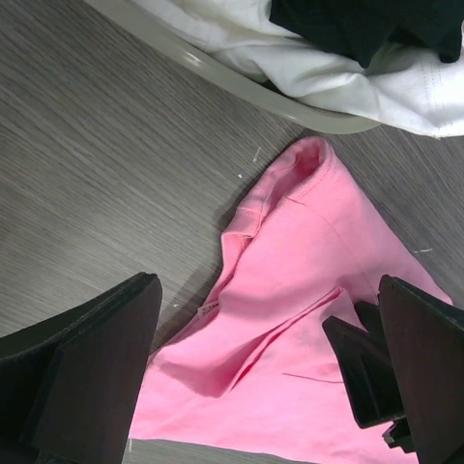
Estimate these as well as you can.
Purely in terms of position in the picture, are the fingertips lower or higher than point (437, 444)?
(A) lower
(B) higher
(B) higher
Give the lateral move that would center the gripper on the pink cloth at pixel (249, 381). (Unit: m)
0.019 metres to the left
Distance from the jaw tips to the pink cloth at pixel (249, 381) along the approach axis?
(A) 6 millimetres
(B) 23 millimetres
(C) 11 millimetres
(B) 23 millimetres
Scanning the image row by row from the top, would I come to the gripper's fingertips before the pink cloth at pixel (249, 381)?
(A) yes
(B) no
(A) yes
